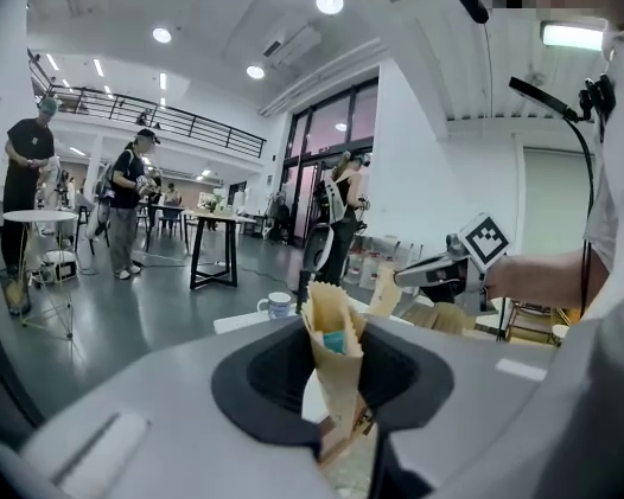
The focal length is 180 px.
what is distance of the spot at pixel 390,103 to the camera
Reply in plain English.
Looking through the camera, the spot at pixel 390,103 is about 2.51m away.
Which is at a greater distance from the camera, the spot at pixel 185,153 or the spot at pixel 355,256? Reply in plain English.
Checking the spot at pixel 185,153 against the spot at pixel 355,256, the farther from the camera turns out to be the spot at pixel 185,153.
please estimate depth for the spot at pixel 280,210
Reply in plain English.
The camera's distance to the spot at pixel 280,210 comes out to 5.00m.
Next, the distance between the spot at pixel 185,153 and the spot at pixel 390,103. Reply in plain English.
The straight-line distance between the spot at pixel 185,153 and the spot at pixel 390,103 is 5.92m.
